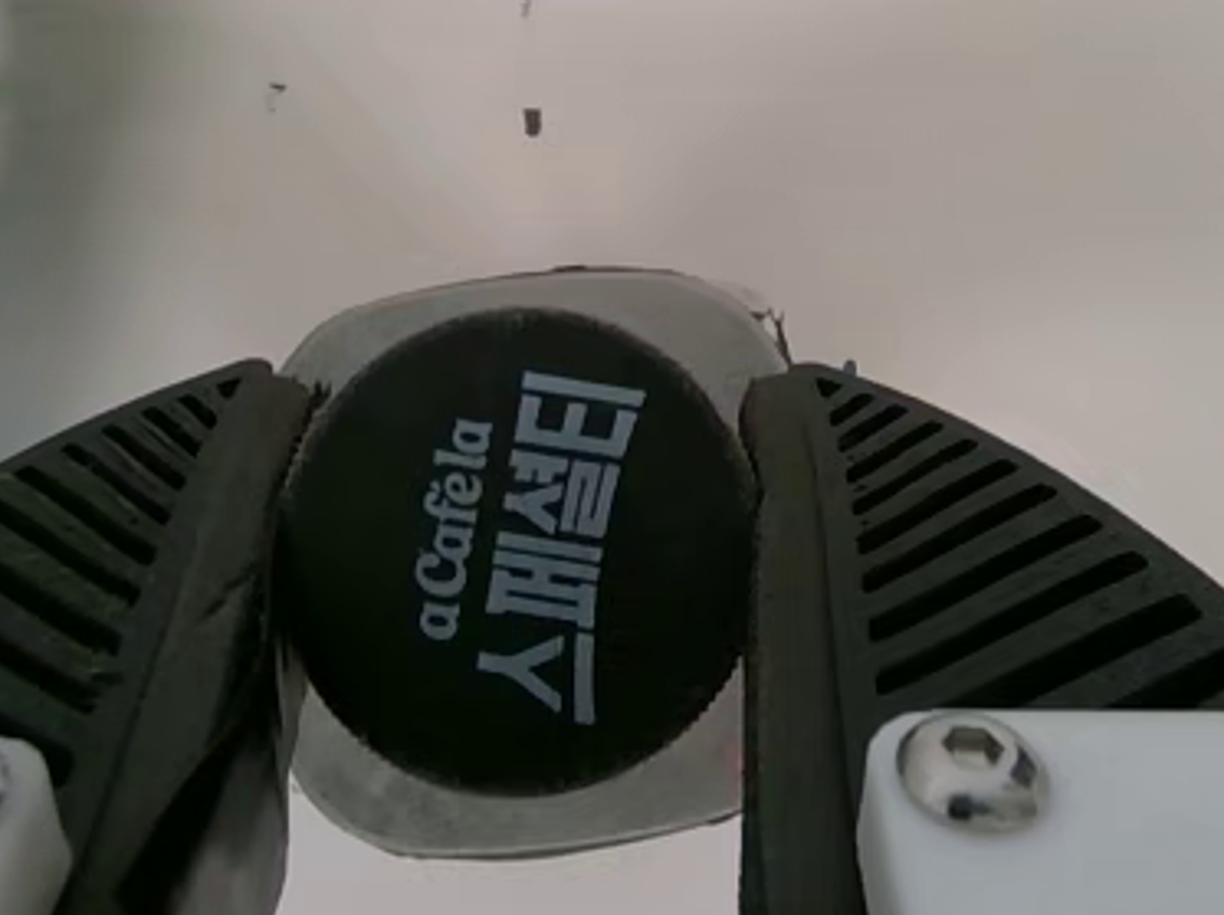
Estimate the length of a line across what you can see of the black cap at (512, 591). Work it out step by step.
Real span ≈ 3.7 cm
Opposite edges: (494, 792), (538, 312)
Span in pixels = √((538 − 494)² + (792 − 312)²) = 482 px
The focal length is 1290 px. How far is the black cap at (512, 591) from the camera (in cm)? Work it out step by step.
Distance = focal length × real span ÷ span in pixels = 1290 × 3.7 ÷ 482 = 9.9 cm
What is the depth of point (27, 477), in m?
0.10
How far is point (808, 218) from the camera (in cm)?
29.4
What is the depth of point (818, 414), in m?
0.11
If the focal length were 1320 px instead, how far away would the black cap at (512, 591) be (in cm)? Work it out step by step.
Distance = focal length × real span ÷ span in pixels = 1320 × 3.7 ÷ 482 = 10.1 cm
